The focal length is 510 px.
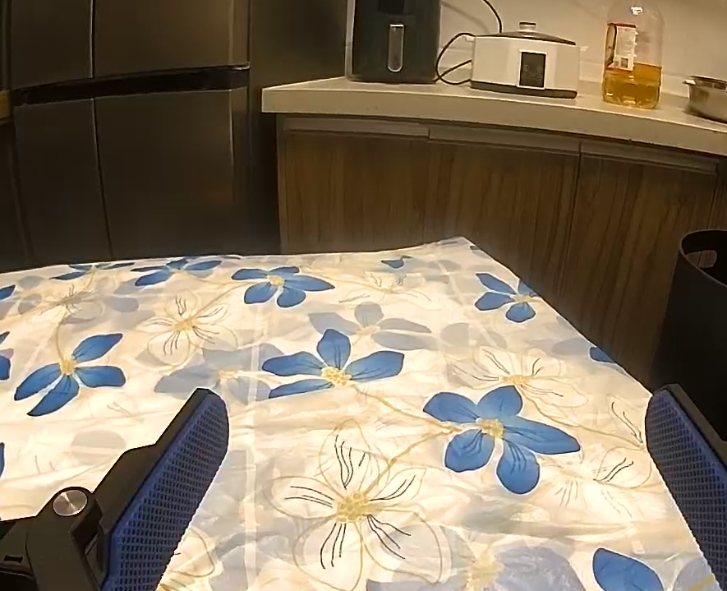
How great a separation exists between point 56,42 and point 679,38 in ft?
5.43

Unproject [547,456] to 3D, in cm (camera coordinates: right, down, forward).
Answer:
(11.1, 10.2, 29.1)

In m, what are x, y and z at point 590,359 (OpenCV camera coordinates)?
(0.190, 0.057, 0.398)

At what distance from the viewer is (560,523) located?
0.24 meters

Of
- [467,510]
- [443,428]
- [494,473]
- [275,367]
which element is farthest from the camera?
[275,367]

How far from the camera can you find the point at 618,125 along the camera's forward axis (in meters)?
0.81

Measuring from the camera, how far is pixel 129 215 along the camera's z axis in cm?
102.9

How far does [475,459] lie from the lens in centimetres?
29.1

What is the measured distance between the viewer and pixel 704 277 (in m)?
0.36

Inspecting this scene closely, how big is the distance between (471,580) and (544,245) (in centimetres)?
84.0

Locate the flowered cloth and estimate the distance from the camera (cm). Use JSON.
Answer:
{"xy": [308, 400], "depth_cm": 33.4}

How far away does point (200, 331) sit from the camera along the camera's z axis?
411 mm

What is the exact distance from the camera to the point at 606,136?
32.39 inches

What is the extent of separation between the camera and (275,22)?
3.112 ft

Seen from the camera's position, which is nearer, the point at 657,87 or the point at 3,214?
the point at 657,87

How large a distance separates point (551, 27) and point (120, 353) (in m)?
1.37

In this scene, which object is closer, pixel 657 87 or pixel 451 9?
pixel 657 87

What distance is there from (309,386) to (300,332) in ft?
0.25
